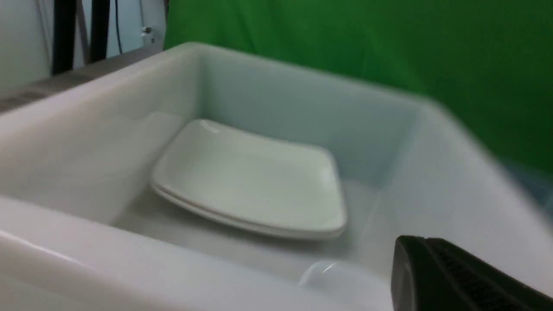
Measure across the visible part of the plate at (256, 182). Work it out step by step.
Real span: about 22.7 cm
Opposite edges: (160, 158), (343, 202)
Span in pixels = sqrt((343 - 160)^2 + (202 - 158)^2) = 188 px
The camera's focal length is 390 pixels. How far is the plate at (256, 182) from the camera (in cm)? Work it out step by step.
Distance = focal length * real span / span in pixels = 390 * 22.7 / 188 = 47.1 cm
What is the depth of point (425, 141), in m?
0.556
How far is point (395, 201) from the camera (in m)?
0.571
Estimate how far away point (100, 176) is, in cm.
34.9
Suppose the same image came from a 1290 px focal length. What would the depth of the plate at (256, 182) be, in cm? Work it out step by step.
Distance = focal length * real span / span in pixels = 1290 * 22.7 / 188 = 155.8 cm
